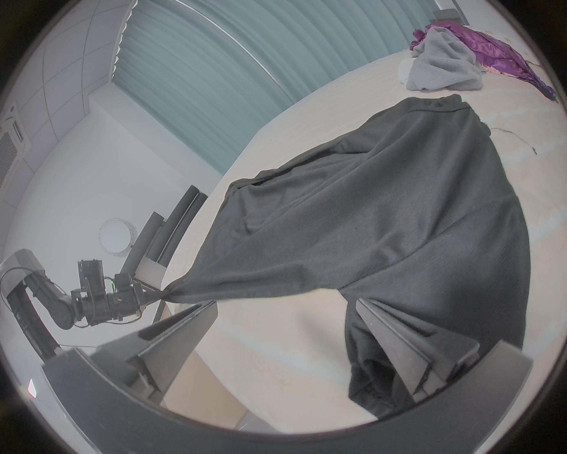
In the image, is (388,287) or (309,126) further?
(309,126)

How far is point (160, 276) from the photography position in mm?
1639

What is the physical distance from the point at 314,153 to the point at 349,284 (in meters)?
0.226

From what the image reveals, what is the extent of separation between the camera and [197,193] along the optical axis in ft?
6.890

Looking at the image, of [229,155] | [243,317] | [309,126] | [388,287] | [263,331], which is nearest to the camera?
[388,287]

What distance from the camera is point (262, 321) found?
150 mm

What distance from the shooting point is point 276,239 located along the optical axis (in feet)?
0.584

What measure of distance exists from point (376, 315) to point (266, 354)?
118 millimetres

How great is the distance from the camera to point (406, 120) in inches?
4.91

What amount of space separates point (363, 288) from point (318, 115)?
516 millimetres

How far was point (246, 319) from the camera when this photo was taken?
164 mm

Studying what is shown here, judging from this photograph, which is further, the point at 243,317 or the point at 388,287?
the point at 243,317

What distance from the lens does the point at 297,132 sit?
0.436m

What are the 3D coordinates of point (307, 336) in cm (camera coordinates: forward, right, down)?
(11.3, 2.1, 9.3)

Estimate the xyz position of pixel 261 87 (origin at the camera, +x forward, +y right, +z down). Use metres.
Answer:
(1.151, -0.211, -1.358)

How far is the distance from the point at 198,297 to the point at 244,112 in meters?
1.846

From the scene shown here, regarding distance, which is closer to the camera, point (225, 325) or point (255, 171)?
point (225, 325)

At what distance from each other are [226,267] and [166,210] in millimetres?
2436

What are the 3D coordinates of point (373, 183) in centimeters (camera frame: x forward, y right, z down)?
(13.1, 8.7, -4.3)

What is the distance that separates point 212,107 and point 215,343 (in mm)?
2121

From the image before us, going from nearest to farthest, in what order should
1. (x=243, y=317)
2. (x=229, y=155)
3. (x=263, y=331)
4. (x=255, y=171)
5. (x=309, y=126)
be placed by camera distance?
(x=263, y=331) → (x=243, y=317) → (x=309, y=126) → (x=255, y=171) → (x=229, y=155)

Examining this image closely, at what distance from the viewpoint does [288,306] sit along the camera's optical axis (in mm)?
142

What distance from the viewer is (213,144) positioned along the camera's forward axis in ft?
6.213
